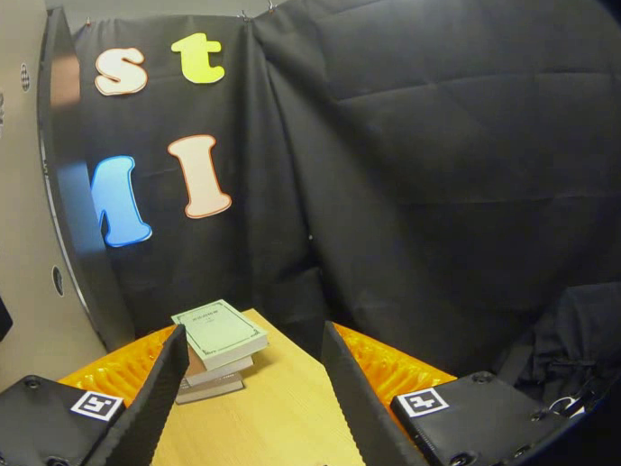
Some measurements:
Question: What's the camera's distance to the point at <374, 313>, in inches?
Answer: It's about 37.2 in away.

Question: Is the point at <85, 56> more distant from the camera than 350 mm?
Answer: yes

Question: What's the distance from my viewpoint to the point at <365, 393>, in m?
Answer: About 0.090 m from the camera.

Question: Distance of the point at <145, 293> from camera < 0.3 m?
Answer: no

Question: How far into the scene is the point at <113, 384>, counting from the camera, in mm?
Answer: The depth is 75 mm.

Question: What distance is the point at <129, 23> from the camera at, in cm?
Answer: Around 64.8 cm.

